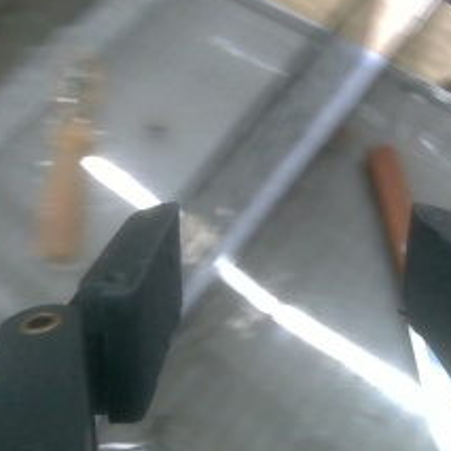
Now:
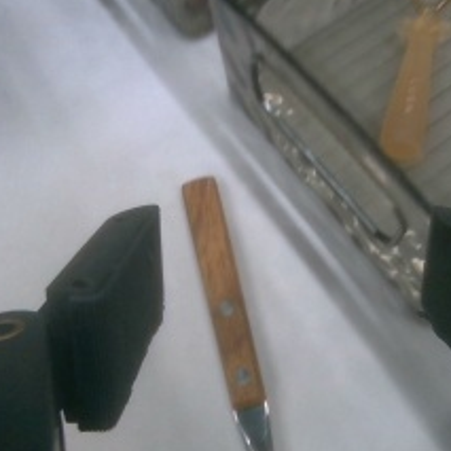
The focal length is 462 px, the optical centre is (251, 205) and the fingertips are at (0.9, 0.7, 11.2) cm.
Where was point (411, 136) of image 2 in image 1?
[61, 237]
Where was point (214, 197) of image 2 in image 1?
out of view
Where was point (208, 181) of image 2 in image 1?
out of view
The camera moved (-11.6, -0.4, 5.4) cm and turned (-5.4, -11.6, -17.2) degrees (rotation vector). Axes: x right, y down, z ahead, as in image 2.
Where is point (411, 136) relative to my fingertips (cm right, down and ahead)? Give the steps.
In image 1: (61, 237)
Lens distortion: small
Without the rotation = (61, 237) rotated by (5.4, 11.6, 17.2) degrees = (167, 152)
Parallax in x = 167 - 411 = -244 px
Pixels from centre = 167 - 251 = -84 px
Depth = (focal length * move right - pixels from centre * move ahead) / parallax = (462 * (-11.6) - (-84) * 5.4) / (-244) = (-5359.2 - (-453.6)) / (-244) = -4905.6 / (-244) = 20.1 cm
Right of the camera = (x - centre x) * depth / focal length = (411 - 251) * 20.1 / 462 = 7.0 cm
Down from the camera = (y - centre y) * depth / focal length = (136 - 205) * 20.1 / 462 = -3.0 cm
From the fingertips = (right, down, depth) - fingertips = (7.0, -3.0, 20.1) - (0.9, 0.7, 11.2) = (6.1, -3.7, 8.9) cm
Between the fingers? no
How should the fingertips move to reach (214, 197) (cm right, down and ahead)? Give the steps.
In image 1: out of view, so can't triangulate
Estimated depth ≈ 20.5 cm
Right of the camera = (x - centre x) * depth / focal length = (214 - 251) * 20.5 / 462 = -1.6 cm
Down from the camera = (y - centre y) * depth / focal length = (197 - 205) * 20.5 / 462 = -0.4 cm
From the fingertips = (right, down, depth) - fingertips = (-1.6, -0.4, 20.5) - (0.9, 0.7, 11.2) = (-2.5, -1.1, 9.3) cm
Between the fingers? no
